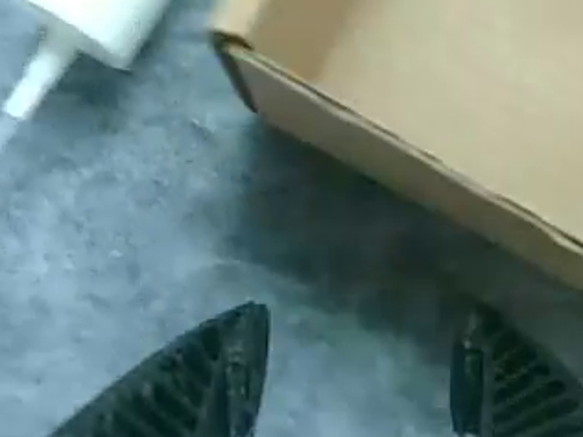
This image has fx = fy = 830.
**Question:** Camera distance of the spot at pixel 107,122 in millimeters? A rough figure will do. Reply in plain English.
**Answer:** Looks like 158 millimeters.

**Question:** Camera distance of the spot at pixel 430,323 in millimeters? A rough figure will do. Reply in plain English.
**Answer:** Looks like 145 millimeters.

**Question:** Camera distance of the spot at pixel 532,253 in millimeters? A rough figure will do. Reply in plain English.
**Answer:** Looks like 132 millimeters.

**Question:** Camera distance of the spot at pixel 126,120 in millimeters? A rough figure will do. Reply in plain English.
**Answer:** Looks like 157 millimeters.

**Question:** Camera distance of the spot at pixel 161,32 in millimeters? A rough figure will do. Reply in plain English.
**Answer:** Looks like 159 millimeters.

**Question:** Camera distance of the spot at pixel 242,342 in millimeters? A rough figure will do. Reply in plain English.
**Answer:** Looks like 113 millimeters.

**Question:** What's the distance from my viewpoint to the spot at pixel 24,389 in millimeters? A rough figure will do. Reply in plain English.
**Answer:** It's 152 millimeters away.

